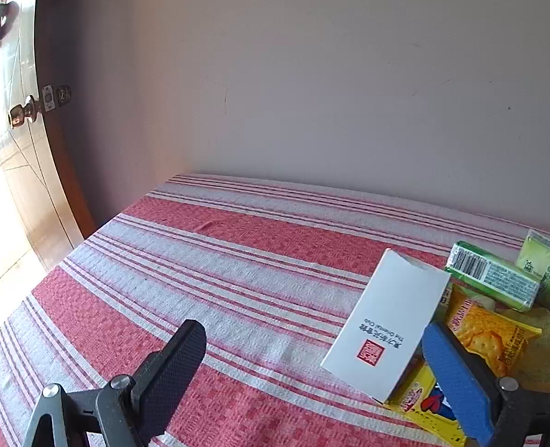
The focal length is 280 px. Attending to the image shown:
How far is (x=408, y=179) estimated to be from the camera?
1.024ft

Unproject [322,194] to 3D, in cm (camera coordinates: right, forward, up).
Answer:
(5.8, 34.2, 3.5)

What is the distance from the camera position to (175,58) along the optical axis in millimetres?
369

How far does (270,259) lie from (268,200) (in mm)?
111

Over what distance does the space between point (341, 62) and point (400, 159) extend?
13.4cm

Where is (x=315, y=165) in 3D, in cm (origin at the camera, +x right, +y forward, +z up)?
(5.3, 36.5, 7.6)

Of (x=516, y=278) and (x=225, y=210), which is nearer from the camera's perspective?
(x=516, y=278)

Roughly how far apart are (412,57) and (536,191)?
218 mm

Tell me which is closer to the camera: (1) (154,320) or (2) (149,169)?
(1) (154,320)

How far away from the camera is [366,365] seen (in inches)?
4.84

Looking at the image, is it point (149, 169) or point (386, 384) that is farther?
point (149, 169)

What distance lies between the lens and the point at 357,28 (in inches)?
9.70

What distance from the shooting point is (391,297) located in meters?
0.130

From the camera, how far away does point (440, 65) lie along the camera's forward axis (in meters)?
0.225

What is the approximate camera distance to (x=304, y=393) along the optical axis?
140 millimetres

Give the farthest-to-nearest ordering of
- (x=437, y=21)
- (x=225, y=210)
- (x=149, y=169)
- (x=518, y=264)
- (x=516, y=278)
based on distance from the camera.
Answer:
(x=149, y=169), (x=225, y=210), (x=437, y=21), (x=518, y=264), (x=516, y=278)

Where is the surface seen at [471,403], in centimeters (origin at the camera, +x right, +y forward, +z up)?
(5.7, 5.6, -5.4)

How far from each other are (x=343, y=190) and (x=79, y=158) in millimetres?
738

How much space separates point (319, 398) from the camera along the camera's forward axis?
5.35 inches

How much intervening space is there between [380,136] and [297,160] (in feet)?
0.385

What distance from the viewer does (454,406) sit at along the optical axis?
0.212 feet

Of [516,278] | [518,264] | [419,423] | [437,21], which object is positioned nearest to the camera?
[419,423]

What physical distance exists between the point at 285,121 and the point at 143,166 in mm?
340
